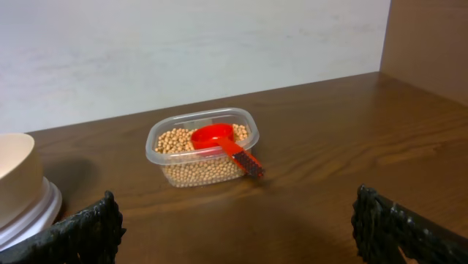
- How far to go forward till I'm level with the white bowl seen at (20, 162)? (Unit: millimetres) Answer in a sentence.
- Ignoring sideways offset, the white bowl seen at (20, 162) is ahead of the fingertips along the gripper's pointing direction by 156 mm.
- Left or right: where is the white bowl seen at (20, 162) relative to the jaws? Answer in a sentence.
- Measured against the claw, the white bowl seen at (20, 162) lies left.
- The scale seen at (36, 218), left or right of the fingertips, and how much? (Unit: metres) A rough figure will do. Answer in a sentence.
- Lining my fingers up with the scale seen at (36, 218) takes a sideways move of 0.25 m left.
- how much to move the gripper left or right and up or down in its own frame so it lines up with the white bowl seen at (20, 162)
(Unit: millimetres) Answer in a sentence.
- The sideways and vertical offset from the gripper's axis to the white bowl seen at (20, 162) is 243 mm left and 73 mm down.
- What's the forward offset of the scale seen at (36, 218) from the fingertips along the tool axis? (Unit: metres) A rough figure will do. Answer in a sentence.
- The axial distance from the jaws to the scale seen at (36, 218) is 0.15 m.
